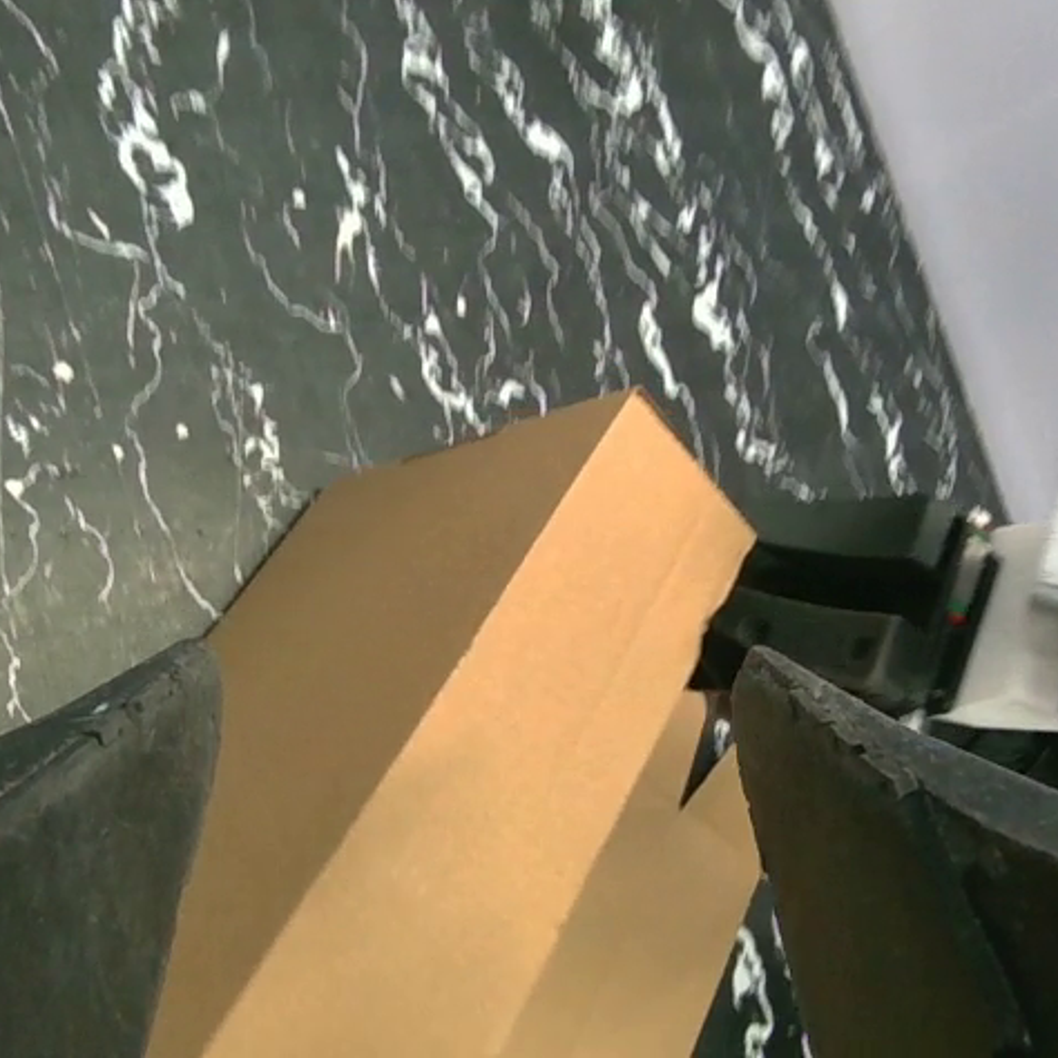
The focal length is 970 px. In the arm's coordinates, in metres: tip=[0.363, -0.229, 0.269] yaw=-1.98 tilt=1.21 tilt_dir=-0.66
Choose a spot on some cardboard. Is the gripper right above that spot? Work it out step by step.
Cardboard: at (456, 632)
Where the gripper would land: (112, 722)
Error right in the picture: about 0.041 m
Error up in the picture: about 0.014 m
Picture right, in the arm's axes = (cos(yaw), sin(yaw)) = (cos(-1.98), sin(-1.98)) = (-0.398, -0.917)
Picture up, in the arm's axes = (-sin(yaw), cos(yaw)) = (0.917, -0.398)
Move = error right * picture right + error up * picture up = 0.041 * (-0.398, -0.917) + 0.014 * (0.917, -0.398) = (-0.003, -0.043) m
Goal = tip + move = (0.363, -0.229) + (-0.003, -0.043) = (0.360, -0.272) m
Distance to move = sqrt((-0.003)^2 + (-0.043)^2) = 0.043 m
Lined up (within 0.02 m)? 0.043 >= 0.02, so no
